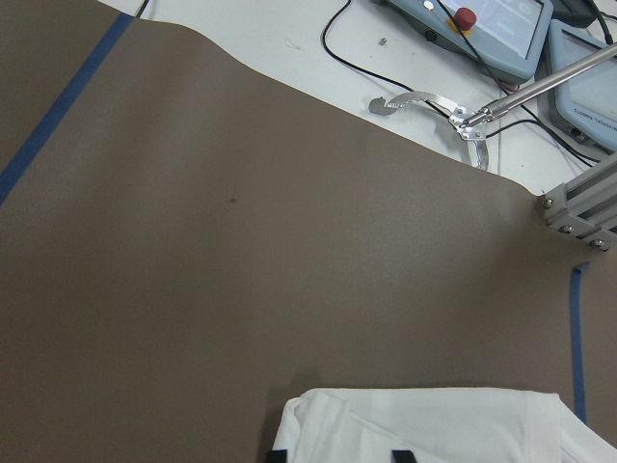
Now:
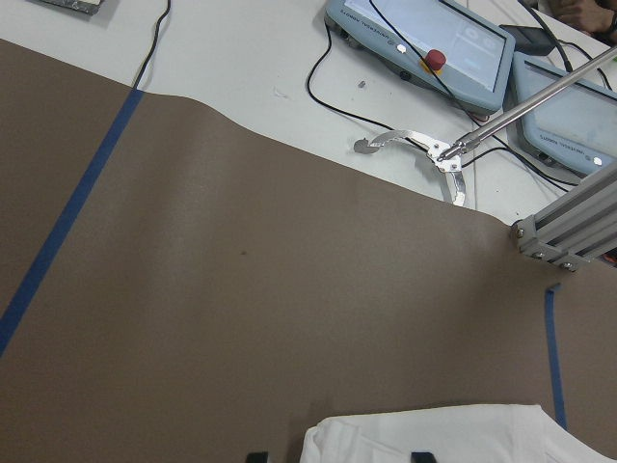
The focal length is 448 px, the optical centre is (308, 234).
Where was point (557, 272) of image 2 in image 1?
[586, 250]
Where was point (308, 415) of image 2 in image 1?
[292, 385]
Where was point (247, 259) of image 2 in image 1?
[235, 208]
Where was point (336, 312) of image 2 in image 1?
[333, 273]
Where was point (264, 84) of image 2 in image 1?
[276, 33]
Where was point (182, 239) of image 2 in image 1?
[163, 179]
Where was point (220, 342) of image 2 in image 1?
[196, 296]
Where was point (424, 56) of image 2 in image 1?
[453, 14]
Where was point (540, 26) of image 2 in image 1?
out of view
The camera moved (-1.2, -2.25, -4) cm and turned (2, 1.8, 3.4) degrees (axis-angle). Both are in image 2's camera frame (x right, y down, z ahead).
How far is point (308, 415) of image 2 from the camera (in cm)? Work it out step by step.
Match in image 1: (292, 385)
Lens distortion: small
Corrected for the turn = (292, 385) rotated by (-2, -1.8, -3.4) degrees = (287, 404)
Shift in x = 287 - 308 = -21 px
Pixels from centre = 287 - 308 = -21 px
Depth = (focal length * move right - pixels from centre * move ahead) / shift = (448 * (-1.2) - (-21) * (-4)) / (-21) = (-537.6 - 84) / (-21) = -621.6 / (-21) = 29.6 cm
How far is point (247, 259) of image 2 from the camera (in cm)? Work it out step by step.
Match in image 1: (235, 208)
Lens distortion: small
Corrected for the turn = (235, 208) rotated by (-2, -1.8, -3.4) degrees = (220, 228)
Shift in y = 228 - 259 = -31 px
Pixels from centre = 228 - 234 = -6 px
Depth = (focal length * move down - pixels from centre * move ahead) / shift = (448 * (-2.25) - (-6) * (-4)) / (-31) = (-1008 - 24) / (-31) = -1032 / (-31) = 33.3 cm
